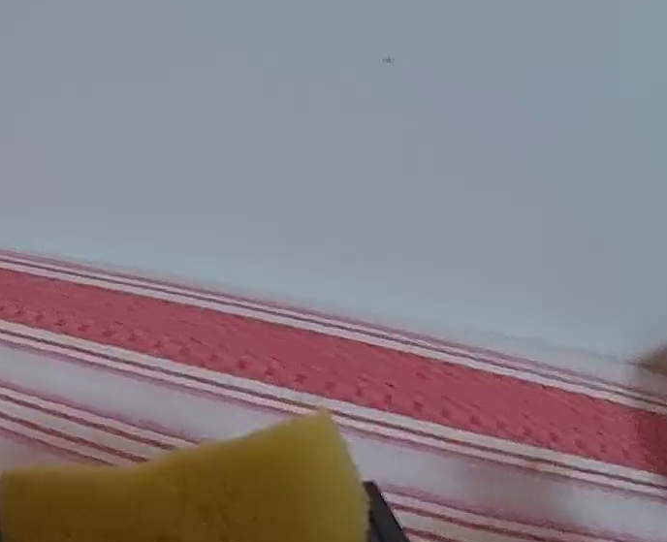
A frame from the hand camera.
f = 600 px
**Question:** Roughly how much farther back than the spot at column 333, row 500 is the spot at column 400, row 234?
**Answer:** Around 0.224 m

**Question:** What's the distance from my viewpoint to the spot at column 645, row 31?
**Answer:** Around 0.247 m

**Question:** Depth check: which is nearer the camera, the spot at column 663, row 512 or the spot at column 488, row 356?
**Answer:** The spot at column 663, row 512

